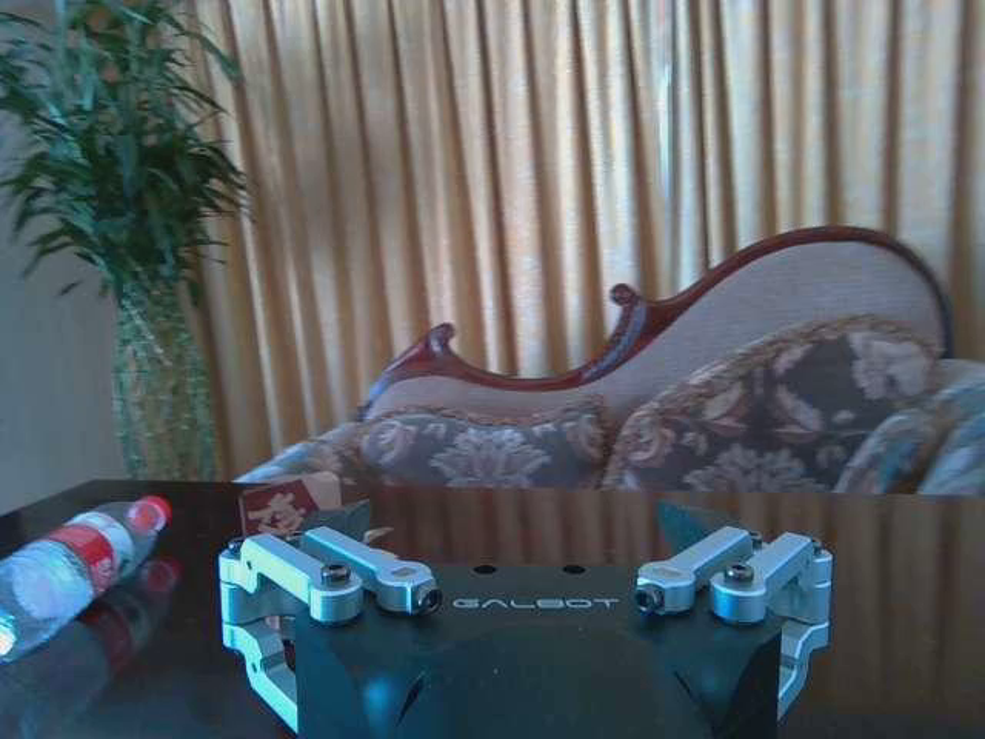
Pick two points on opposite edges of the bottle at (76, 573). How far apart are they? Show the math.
Real span ≈ 6.1 cm
Edges: (49, 533), (94, 599)
Apparent span = √((94 - 49)² + (599 - 533)²) = 80 px
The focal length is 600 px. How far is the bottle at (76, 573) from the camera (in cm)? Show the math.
Distance = focal length × real span / apparent span = 600 × 6.1 / 80 = 45.8 cm
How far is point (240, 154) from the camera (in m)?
2.564
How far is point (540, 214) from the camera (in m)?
2.270
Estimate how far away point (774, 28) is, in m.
1.992
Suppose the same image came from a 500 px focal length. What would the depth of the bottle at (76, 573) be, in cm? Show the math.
Distance = focal length × real span / apparent span = 500 × 6.1 / 80 = 38.1 cm
